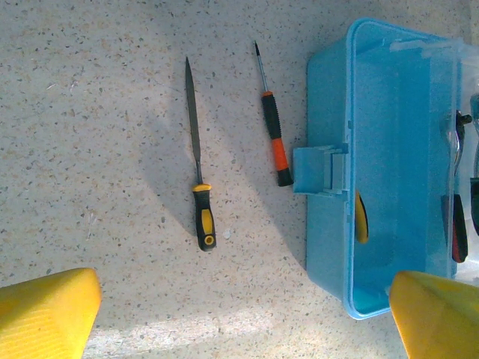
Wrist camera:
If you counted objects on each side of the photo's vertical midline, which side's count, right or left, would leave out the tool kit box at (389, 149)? left
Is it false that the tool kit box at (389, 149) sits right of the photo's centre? no
